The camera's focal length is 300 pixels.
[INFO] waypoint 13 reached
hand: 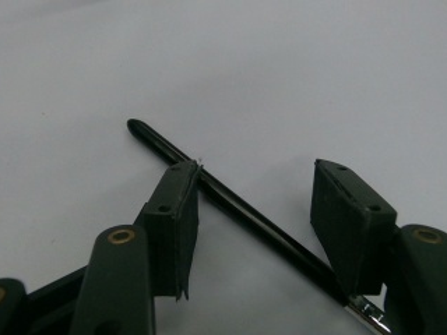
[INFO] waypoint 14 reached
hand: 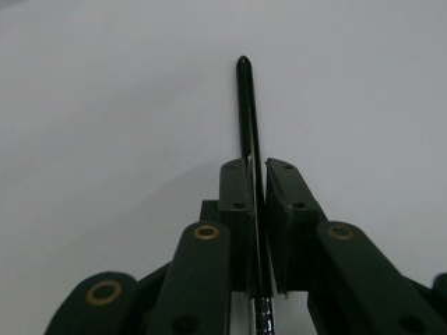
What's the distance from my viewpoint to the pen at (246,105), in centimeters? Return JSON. {"value_cm": 12.9}
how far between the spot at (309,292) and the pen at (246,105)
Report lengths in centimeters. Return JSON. {"value_cm": 8.0}
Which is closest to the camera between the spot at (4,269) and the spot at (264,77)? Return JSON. {"value": "spot at (4,269)"}
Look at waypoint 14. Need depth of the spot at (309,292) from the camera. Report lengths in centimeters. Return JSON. {"value_cm": 7.4}
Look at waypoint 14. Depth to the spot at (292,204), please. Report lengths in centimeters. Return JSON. {"value_cm": 7.2}
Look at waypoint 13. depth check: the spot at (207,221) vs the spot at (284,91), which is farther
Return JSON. {"value": "spot at (284,91)"}
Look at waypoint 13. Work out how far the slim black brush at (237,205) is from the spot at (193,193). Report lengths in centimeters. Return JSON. {"value_cm": 2.6}
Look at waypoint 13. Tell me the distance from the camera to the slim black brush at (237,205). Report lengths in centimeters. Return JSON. {"value_cm": 10.7}
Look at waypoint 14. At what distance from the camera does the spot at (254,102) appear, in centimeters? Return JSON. {"value_cm": 13.1}
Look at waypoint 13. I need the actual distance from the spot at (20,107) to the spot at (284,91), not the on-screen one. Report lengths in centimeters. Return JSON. {"value_cm": 11.6}
